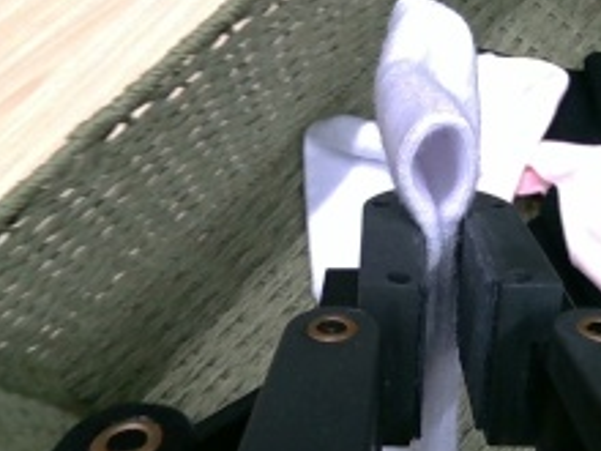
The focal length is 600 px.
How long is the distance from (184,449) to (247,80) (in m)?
0.23

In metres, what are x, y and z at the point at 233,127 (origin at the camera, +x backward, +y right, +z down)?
(-0.286, -0.030, -0.046)

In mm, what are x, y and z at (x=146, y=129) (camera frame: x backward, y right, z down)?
(-244, -59, -37)

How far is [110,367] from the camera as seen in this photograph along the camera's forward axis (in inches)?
12.25

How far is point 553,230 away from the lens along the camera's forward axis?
277mm

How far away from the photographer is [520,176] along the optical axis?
0.30 metres

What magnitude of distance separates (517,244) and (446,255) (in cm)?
1.6

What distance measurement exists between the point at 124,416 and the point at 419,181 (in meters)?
0.06

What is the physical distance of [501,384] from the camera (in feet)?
0.27

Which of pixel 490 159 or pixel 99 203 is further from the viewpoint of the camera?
pixel 490 159

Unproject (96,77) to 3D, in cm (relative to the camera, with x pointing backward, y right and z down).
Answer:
(-37.9, -11.9, -8.8)

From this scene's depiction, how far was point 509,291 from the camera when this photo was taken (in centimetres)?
7.8

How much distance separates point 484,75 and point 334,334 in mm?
280

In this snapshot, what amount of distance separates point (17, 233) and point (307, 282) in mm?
136

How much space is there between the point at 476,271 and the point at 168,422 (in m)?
0.05

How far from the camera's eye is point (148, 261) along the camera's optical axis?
311mm

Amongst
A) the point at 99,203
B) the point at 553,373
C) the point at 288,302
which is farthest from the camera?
the point at 288,302

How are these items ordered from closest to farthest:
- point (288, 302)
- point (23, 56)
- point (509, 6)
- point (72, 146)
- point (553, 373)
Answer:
point (553, 373), point (72, 146), point (288, 302), point (509, 6), point (23, 56)

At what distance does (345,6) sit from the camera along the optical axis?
0.29m

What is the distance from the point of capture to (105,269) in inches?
11.25

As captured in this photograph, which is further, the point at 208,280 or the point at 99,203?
the point at 208,280

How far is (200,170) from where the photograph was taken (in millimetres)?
293

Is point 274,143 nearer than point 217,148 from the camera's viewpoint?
No
